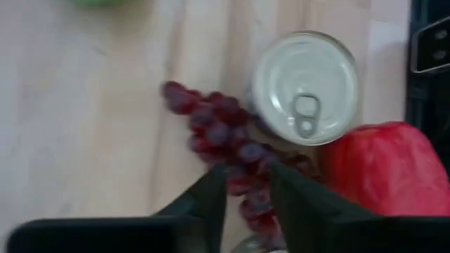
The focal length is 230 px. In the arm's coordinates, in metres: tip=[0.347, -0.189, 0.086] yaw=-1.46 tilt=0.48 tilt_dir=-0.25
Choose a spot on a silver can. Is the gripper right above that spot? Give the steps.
Silver can: at (303, 88)
Where the gripper would land: (219, 161)
Error right in the image ≈ 0.058 m
Error up in the image ≈ 0.056 m
Image right, in the arm's axes = (cos(yaw), sin(yaw)) = (cos(-1.46), sin(-1.46)) = (0.111, -0.994)
Image up, in the arm's axes = (-sin(yaw), cos(yaw)) = (0.994, 0.111)
Move = error right × image right + error up × image up = 0.058 × (0.111, -0.994) + 0.056 × (0.994, 0.111) = (0.062, -0.051) m
Goal = tip + move = (0.347, -0.189) + (0.062, -0.051) = (0.409, -0.240) m
Length of the move = √(0.062² + (-0.051)²) = 0.080 m
Lined up (within 0.02 m)? 0.080 ≥ 0.02, so no
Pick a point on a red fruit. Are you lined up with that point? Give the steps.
Red fruit: at (383, 165)
Where the gripper would land: (219, 161)
Error right in the image ≈ 0.106 m
Error up in the image ≈ -0.002 m
Image right, in the arm's axes = (cos(yaw), sin(yaw)) = (cos(-1.46), sin(-1.46)) = (0.111, -0.994)
Image up, in the arm's axes = (-sin(yaw), cos(yaw)) = (0.994, 0.111)
Move = error right × image right + error up × image up = 0.106 × (0.111, -0.994) + (-0.002) × (0.994, 0.111) = (0.010, -0.106) m
Goal = tip + move = (0.347, -0.189) + (0.010, -0.106) = (0.357, -0.295) m
Length of the move = √(0.010² + (-0.106)²) = 0.106 m
Lined up (within 0.02 m)? 0.106 ≥ 0.02, so no
